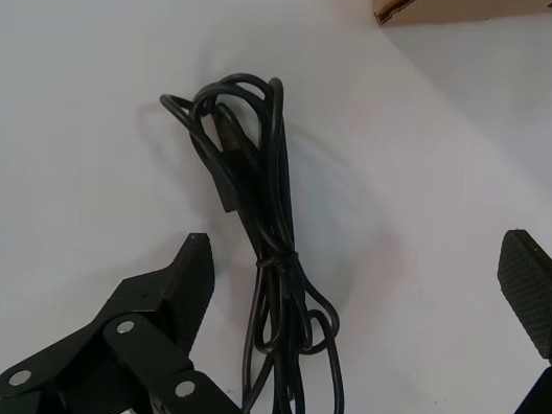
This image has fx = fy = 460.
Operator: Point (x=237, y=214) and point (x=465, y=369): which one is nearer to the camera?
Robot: Point (x=237, y=214) is nearer.
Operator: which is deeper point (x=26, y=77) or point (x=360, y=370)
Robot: Point (x=360, y=370), I'd say.
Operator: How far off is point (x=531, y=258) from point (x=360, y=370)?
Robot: About 3.9 inches, straight-line.
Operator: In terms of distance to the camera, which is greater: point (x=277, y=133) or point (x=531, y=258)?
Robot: Point (x=277, y=133) is deeper.
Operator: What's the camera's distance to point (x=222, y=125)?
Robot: Looks like 6.6 inches.
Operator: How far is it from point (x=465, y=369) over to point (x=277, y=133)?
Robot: Around 5.8 inches, point to point.
